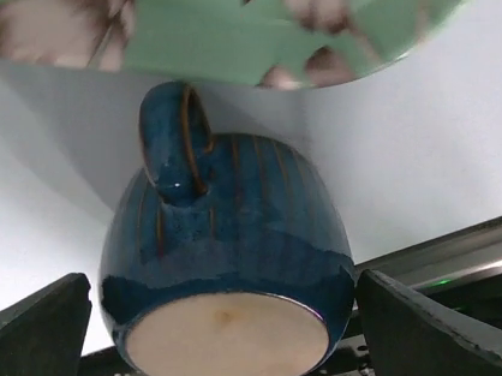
(1) The mug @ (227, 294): nearer than 1cm to the end effector's fingertips? (yes/no)
Solution: No
(2) Figure out whether the green floral tray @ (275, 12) lies left or right of the hand.
Solution: That's right.
(3) would 3.7cm of forward travel leave the gripper short of the green floral tray
(yes/no)
Solution: Yes
